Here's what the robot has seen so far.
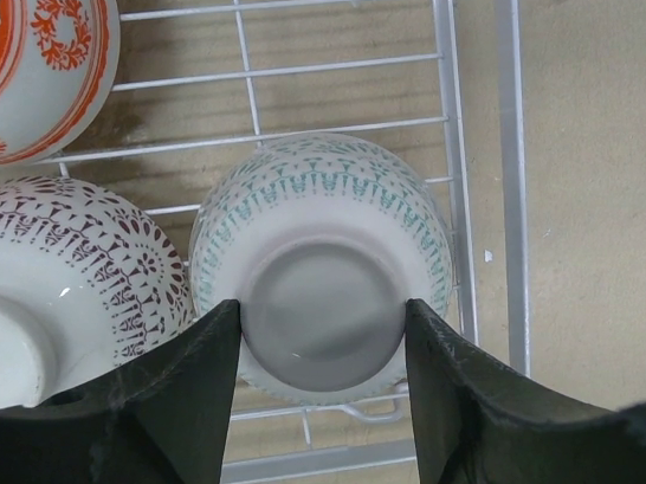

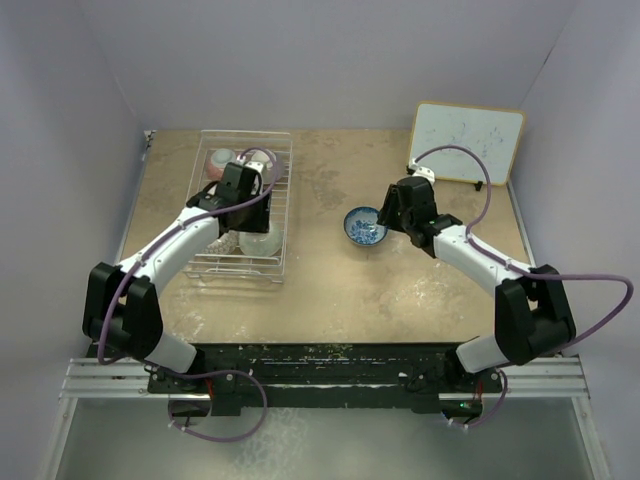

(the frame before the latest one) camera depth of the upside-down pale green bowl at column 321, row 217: 15.0 cm
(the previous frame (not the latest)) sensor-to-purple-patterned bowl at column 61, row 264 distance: 16.7 cm
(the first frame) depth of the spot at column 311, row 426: 28.5 cm
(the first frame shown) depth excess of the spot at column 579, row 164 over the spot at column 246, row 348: 9.7 cm
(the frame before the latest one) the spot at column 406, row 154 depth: 24.7 cm
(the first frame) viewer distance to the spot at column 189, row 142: 23.4 cm
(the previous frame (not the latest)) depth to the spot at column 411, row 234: 15.7 cm
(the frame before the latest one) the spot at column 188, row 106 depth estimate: 23.8 cm
